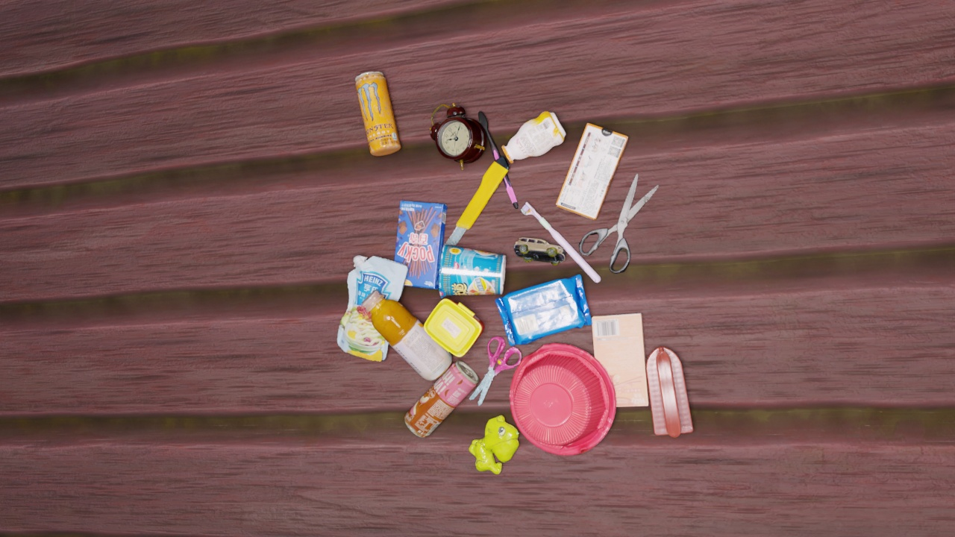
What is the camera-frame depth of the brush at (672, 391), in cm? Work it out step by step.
Edge pixels: (660, 347), (674, 437)
Actual size parallel to the image plane ≈ 15.1 cm
Apparent size = sqrt((674 - 660)^2 + (437 - 347)^2) = 91 px
Focal length ≈ 680 px
Depth = focal length * actual size / apparent size = 680 * 15.1 / 91 = 112.8 cm
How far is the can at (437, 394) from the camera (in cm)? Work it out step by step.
Edge pixels: (471, 368), (410, 431)
Actual size parallel to the image plane ≈ 15.8 cm
Apparent size = sqrt((471 - 410)^2 + (431 - 368)^2) = 88 px
Depth = focal length * actual size / apparent size = 680 * 15.8 / 88 = 122.1 cm
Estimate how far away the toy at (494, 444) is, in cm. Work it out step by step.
Edge pixels: (513, 425), (477, 470)
Actual size parallel to the image plane ≈ 10.3 cm
Apparent size = sqrt((513 - 477)^2 + (470 - 425)^2) = 58 px
Depth = focal length * actual size / apparent size = 680 * 10.3 / 58 = 120.8 cm
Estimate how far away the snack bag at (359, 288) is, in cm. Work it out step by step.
Edge pixels: (381, 257), (357, 356)
Actual size parallel to the image plane ≈ 18.9 cm
Apparent size = sqrt((381 - 357)^2 + (356 - 257)^2) = 102 px
Depth = focal length * actual size / apparent size = 680 * 18.9 / 102 = 126.0 cm
